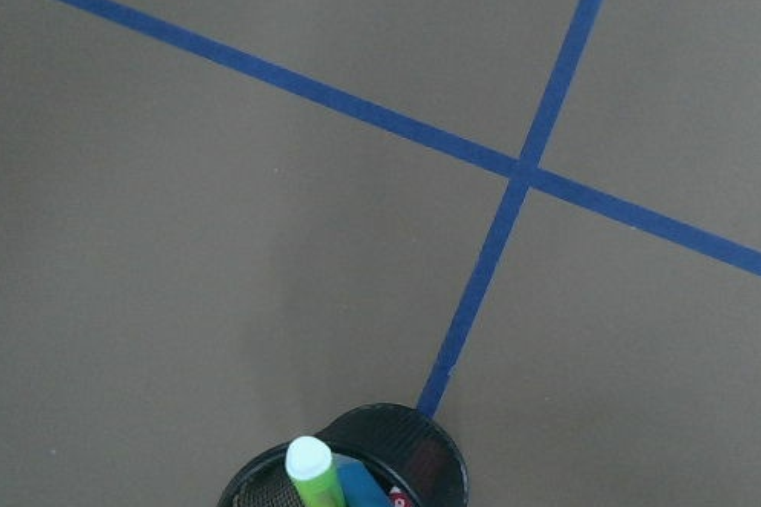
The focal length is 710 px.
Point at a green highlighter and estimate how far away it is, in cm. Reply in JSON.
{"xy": [310, 464], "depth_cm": 23.5}
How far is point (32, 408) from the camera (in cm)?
38.5
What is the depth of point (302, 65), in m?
0.351
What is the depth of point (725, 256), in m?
0.321
